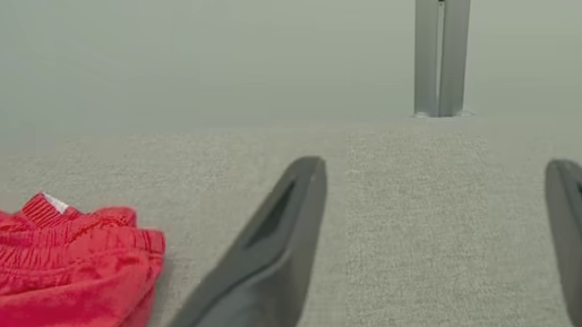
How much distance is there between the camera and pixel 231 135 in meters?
0.51

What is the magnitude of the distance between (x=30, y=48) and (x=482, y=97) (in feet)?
2.11

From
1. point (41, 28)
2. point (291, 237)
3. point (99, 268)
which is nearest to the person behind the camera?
point (291, 237)

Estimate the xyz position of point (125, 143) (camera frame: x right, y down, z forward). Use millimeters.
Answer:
(-139, -18, 518)

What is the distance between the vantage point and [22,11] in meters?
0.81

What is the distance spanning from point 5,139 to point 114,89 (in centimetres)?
18.3

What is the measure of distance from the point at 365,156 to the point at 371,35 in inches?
15.50

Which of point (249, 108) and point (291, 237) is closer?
point (291, 237)

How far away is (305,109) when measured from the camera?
0.84 meters

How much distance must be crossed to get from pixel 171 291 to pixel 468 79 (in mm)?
617

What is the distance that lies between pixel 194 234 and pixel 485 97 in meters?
0.59

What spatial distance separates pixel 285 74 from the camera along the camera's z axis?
0.82 metres

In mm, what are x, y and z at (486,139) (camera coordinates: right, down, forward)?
(165, -20, 451)

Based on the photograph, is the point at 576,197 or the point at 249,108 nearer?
the point at 576,197

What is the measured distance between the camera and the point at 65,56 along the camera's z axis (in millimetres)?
833

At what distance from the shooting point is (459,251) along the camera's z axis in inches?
12.52

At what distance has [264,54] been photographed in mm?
810

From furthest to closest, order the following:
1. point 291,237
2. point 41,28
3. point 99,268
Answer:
point 41,28, point 99,268, point 291,237

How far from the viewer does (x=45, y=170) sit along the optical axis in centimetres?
48.5

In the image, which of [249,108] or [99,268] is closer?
[99,268]

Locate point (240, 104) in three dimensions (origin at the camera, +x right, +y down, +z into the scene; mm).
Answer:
(-70, -88, 849)

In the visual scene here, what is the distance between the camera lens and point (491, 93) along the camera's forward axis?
81.3 centimetres

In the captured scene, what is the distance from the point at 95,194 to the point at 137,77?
44.1cm
